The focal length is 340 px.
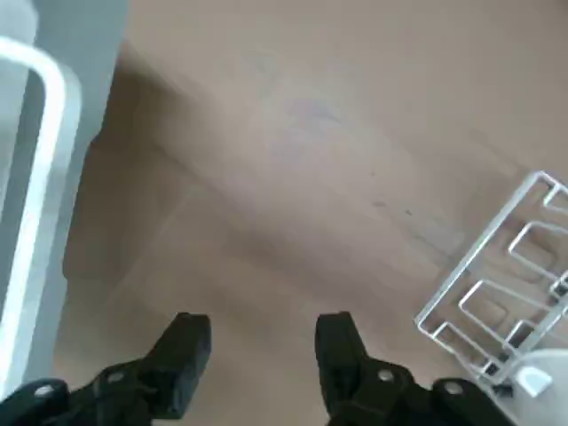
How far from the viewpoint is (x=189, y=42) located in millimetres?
373

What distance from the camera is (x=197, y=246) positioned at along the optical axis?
407mm

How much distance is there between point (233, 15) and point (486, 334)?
1.554ft

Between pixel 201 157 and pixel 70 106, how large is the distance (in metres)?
0.253

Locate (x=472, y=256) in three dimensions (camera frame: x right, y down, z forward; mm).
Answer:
(220, 48, 404)

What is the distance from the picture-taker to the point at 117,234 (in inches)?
15.97

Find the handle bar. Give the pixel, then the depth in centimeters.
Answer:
(40, 186), 14.0 centimeters

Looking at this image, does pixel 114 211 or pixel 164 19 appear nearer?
pixel 164 19

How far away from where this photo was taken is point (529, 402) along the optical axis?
323 millimetres

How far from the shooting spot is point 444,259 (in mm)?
405

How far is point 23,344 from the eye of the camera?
6.13 inches

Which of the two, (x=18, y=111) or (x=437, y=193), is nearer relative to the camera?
(x=18, y=111)

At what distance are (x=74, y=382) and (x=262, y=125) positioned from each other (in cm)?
40.3

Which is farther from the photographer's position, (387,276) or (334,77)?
(387,276)

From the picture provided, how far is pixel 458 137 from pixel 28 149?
39.1 cm

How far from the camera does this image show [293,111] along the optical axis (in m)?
0.383

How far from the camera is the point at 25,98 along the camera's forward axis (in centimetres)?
15.2

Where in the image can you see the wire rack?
(497,294)

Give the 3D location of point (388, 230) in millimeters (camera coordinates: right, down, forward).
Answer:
(119, 16, 402)
